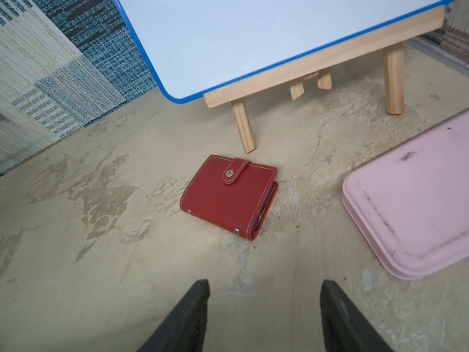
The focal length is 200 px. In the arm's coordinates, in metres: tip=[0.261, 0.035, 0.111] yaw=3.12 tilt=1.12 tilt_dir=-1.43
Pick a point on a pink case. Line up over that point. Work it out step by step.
Pink case: pixel (463, 187)
Spot straight below the gripper: (302, 313)
Offset right in the image ≈ 0.135 m
Offset up in the image ≈ 0.070 m
Image right, in the arm's axes = (cos(yaw), sin(yaw)) = (cos(3.12), sin(3.12)) = (-1.000, 0.022)
Image up, in the arm's axes = (-sin(yaw), cos(yaw)) = (-0.022, -1.000)
Move = offset right × image right + offset up × image up = 0.135 × (-1.000, 0.022) + 0.070 × (-0.022, -1.000) = (-0.137, -0.067) m
Target = tip + move = (0.261, 0.035) + (-0.137, -0.067) = (0.124, -0.032) m
Distance to move = √((-0.137)² + (-0.067)²) = 0.153 m
Already lined up (within 0.02 m)? 0.153 ≥ 0.02, so no
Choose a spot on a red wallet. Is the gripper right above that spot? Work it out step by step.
Red wallet: pixel (230, 191)
Spot straight below the gripper: (302, 313)
Offset right in the image ≈ -0.068 m
Offset up in the image ≈ 0.112 m
Image right, in the arm's axes = (cos(yaw), sin(yaw)) = (cos(3.12), sin(3.12)) = (-1.000, 0.022)
Image up, in the arm's axes = (-sin(yaw), cos(yaw)) = (-0.022, -1.000)
Move = offset right × image right + offset up × image up = -0.068 × (-1.000, 0.022) + 0.112 × (-0.022, -1.000) = (0.066, -0.113) m
Target = tip + move = (0.261, 0.035) + (0.066, -0.113) = (0.327, -0.078) m
Distance to move = √(0.066² + (-0.113)²) = 0.131 m
Lined up (within 0.02 m)? 0.131 ≥ 0.02, so no
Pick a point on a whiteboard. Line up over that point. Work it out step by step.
Whiteboard: pixel (206, 42)
Spot straight below the gripper: (302, 313)
Offset right in the image ≈ -0.053 m
Offset up in the image ≈ 0.208 m
Image right, in the arm's axes = (cos(yaw), sin(yaw)) = (cos(3.12), sin(3.12)) = (-1.000, 0.022)
Image up, in the arm's axes = (-sin(yaw), cos(yaw)) = (-0.022, -1.000)
Move = offset right × image right + offset up × image up = -0.053 × (-1.000, 0.022) + 0.208 × (-0.022, -1.000) = (0.048, -0.209) m
Target = tip + move = (0.261, 0.035) + (0.048, -0.209) = (0.309, -0.174) m
Distance to move = √(0.048² + (-0.209)²) = 0.214 m
Already lined up (within 0.02 m)? 0.214 ≥ 0.02, so no
